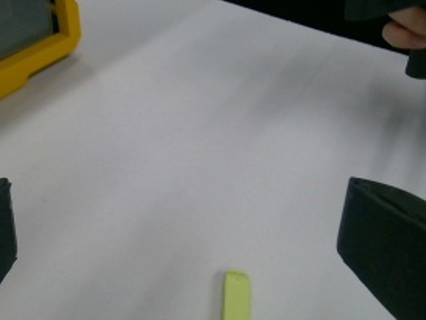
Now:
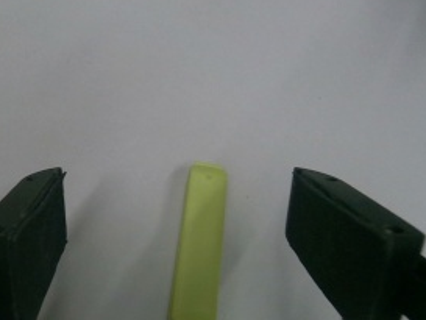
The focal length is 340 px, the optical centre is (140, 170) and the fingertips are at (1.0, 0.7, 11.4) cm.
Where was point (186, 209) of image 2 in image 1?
[224, 301]
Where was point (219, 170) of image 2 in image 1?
[245, 275]
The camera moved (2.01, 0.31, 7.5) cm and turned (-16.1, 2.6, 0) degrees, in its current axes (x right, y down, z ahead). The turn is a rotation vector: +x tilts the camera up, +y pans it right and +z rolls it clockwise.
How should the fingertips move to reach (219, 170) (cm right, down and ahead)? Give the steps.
In image 1: (245, 275)
Lens distortion: small
With the camera's turn undone = (245, 275) rotated by (16.1, -2.6, 0) degrees = (224, 176)
Parallax in y = 176 - 170 = 6 px, too small to triangulate
Depth by eye ~ 12.0 cm
Right of the camera = (x - centre x) * depth / focal length = (219 - 140) * 12.0 / 340 = 2.8 cm
Down from the camera = (y - centre y) * depth / focal length = (170 - 170) * 12.0 / 340 = 0.0 cm
Offset = (right, down, depth) - fingertips = (2.8, 0.0, 12.0) - (1.0, 0.7, 11.4) = (1.8, -0.7, 0.6) cm
Would the fingertips close on that exact spot? maybe
